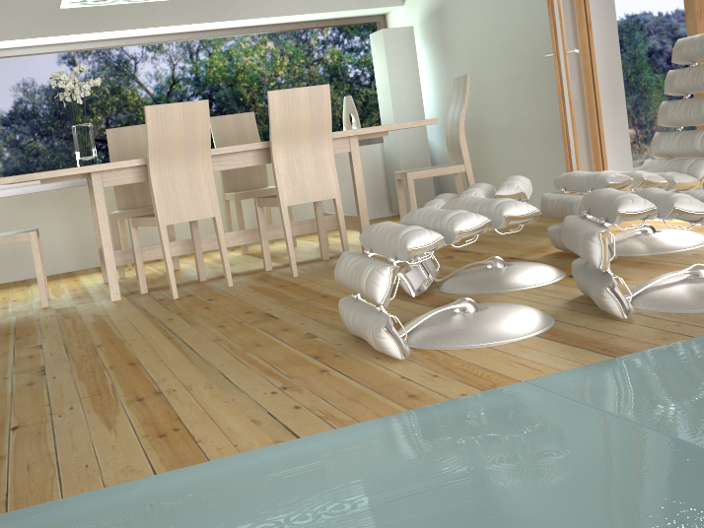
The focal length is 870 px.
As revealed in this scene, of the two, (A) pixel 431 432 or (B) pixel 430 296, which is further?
(B) pixel 430 296

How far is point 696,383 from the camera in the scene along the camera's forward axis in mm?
2145

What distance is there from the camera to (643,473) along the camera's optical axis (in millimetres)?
1678

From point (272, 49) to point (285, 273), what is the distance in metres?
3.21

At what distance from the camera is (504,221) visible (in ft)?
8.93

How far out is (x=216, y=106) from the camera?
7.38 meters

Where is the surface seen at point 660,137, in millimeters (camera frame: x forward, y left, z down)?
(4341, -1518, -626)

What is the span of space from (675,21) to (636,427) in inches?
731

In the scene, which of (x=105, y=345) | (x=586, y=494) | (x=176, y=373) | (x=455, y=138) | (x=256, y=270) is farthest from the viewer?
(x=455, y=138)

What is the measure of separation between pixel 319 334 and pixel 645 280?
1.28 m

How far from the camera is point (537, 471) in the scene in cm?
175

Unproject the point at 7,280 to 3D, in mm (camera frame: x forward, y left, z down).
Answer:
(6490, 2588, 123)

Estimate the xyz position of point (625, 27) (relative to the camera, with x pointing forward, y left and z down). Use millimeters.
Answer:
(18389, -5757, -4996)

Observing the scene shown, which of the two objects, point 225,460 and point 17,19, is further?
point 17,19

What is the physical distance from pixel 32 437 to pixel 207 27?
5.26 meters

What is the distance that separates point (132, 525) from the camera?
1.74 m

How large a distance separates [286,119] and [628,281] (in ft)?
6.77

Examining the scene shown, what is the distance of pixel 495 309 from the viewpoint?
2.97 metres

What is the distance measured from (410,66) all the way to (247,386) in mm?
4914

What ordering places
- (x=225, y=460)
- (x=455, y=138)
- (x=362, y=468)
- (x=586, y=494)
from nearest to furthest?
(x=586, y=494) → (x=362, y=468) → (x=225, y=460) → (x=455, y=138)

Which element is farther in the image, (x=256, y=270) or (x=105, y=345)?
(x=256, y=270)

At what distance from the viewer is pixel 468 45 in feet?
21.7

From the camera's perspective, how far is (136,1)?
530 centimetres
